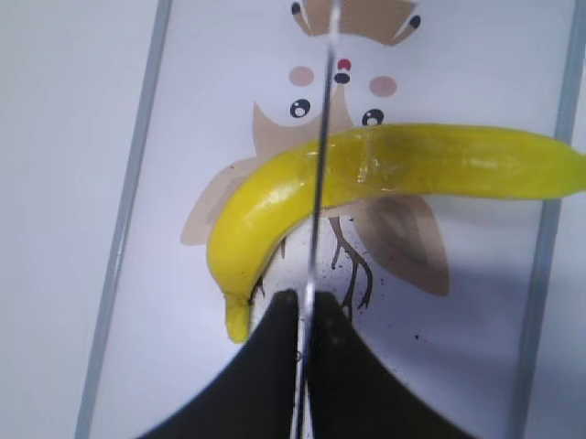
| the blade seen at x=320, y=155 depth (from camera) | 20 cm |
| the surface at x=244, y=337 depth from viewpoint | 23 cm |
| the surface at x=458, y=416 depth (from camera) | 21 cm |
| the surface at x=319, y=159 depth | 20 cm |
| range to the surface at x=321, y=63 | 23 cm |
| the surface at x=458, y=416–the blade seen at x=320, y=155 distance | 14 cm |
